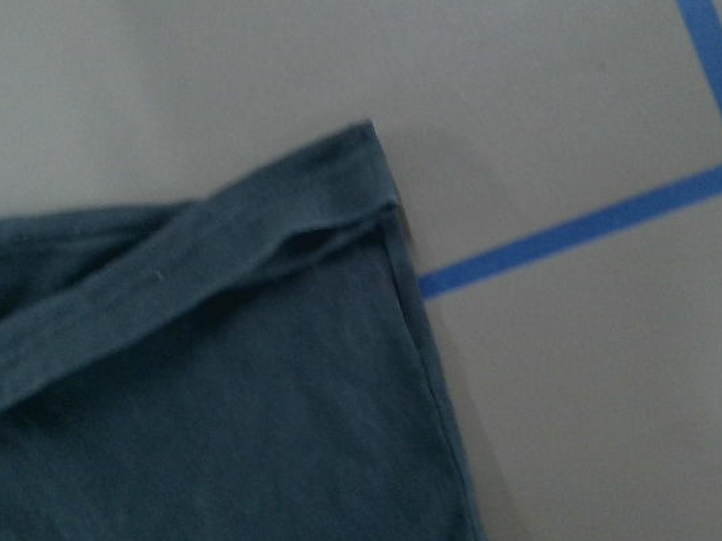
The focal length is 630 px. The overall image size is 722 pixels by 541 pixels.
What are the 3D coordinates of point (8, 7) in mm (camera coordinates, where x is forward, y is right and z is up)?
(276, -155, 116)

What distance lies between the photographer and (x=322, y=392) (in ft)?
0.827

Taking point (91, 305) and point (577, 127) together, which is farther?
point (91, 305)

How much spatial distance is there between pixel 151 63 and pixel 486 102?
0.139m

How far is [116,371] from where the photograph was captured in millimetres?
275

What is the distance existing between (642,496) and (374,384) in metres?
0.106

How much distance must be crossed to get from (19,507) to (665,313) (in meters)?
0.293

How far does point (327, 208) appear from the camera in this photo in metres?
0.242

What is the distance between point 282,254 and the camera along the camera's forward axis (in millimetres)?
248

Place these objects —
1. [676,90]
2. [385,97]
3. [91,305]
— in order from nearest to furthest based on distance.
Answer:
[676,90] → [385,97] → [91,305]

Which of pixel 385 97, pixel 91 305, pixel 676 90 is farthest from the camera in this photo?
pixel 91 305

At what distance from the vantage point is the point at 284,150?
0.821 ft

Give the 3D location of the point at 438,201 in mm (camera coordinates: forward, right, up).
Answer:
(237, 29, 26)

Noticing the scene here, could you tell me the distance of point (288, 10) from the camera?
244 mm

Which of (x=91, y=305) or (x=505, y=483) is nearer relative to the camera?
(x=505, y=483)

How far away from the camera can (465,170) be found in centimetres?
23.3

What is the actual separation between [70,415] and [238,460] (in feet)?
0.273

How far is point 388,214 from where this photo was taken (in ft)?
0.787

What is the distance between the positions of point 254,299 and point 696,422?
171 millimetres

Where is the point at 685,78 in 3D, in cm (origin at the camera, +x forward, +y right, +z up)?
(21.0, 11.0, 6.5)

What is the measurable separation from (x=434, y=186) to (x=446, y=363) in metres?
0.068

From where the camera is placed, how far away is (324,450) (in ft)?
0.831
